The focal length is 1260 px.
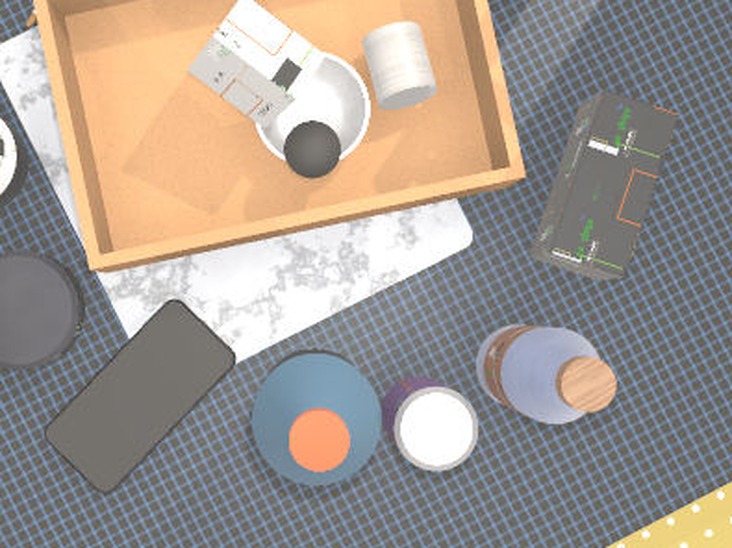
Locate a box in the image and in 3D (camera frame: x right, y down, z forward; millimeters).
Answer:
(605,186), at (159, -59, 858)

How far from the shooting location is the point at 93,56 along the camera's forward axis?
916mm

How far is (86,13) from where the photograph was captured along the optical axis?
3.008 feet

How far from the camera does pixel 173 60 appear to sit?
0.919 m

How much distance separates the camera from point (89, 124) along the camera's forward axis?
3.001 feet

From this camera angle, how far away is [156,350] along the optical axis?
0.907 m

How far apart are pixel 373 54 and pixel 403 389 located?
23.6 centimetres

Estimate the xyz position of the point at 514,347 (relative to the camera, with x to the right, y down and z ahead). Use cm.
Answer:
(9.2, 4.6, 79.8)

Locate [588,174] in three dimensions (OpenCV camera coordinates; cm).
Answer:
(14.8, -6.6, 85.8)

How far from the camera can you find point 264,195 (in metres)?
0.920

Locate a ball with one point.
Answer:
(312, 149)

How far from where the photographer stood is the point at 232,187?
3.014 ft

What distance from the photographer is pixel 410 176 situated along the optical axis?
926mm
